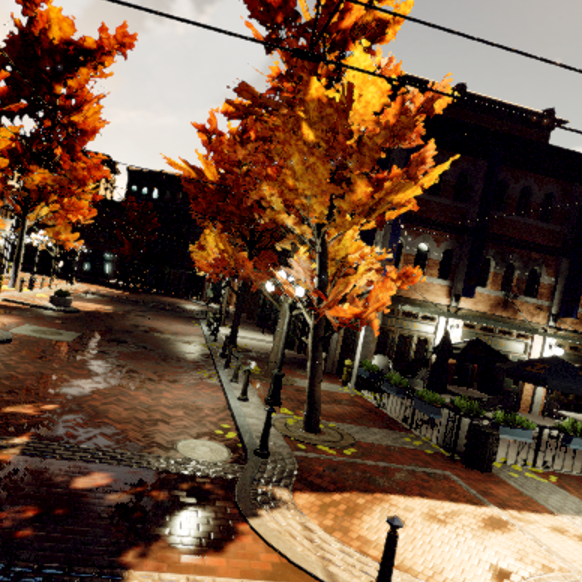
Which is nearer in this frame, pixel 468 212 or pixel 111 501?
pixel 111 501

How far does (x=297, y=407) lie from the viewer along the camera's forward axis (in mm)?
12663

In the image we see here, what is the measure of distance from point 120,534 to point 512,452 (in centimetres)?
1040

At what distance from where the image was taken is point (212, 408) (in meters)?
11.3

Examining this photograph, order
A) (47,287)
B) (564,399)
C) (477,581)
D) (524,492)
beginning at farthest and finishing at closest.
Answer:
1. (47,287)
2. (564,399)
3. (524,492)
4. (477,581)

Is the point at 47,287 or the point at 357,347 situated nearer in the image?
the point at 357,347

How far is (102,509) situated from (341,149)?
6972 mm

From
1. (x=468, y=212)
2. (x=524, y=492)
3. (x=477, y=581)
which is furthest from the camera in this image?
(x=468, y=212)

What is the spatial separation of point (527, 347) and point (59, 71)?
87.1ft

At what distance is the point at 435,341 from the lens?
1744cm

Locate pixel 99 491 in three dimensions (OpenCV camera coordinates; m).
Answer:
(-2.56, 2.66, 6.24)

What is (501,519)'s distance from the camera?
7.94m

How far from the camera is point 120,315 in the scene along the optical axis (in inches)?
1014

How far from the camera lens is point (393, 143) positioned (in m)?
9.47

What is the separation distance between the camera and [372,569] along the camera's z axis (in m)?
5.76

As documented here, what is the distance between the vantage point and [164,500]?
638cm

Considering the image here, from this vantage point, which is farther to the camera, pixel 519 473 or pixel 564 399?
pixel 564 399

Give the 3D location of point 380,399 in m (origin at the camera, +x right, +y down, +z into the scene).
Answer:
(2.63, 3.26, 14.59)

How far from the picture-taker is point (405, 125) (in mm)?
9118

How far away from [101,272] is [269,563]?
58.6 metres

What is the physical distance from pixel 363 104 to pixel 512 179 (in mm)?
11122

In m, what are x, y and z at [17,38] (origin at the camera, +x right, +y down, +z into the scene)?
(-14.20, -13.08, 24.05)

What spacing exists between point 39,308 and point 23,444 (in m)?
17.1
